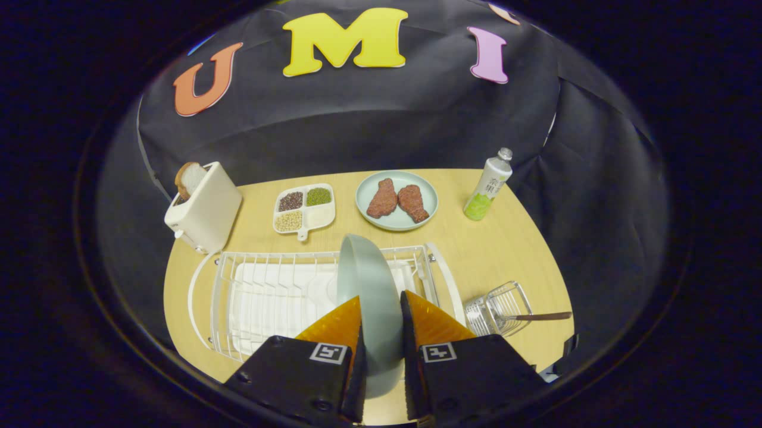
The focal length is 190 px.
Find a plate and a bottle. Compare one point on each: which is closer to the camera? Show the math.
Plate: at (395, 222), depth ≈ 44.5 cm
Bottle: at (496, 173), depth ≈ 32.9 cm
Compare the depths: 32.9 < 44.5
Closer: bottle
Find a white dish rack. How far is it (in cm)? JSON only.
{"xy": [274, 292], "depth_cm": 29.1}
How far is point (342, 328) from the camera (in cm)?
9.1
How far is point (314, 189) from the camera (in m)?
0.51
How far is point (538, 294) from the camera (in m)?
0.31
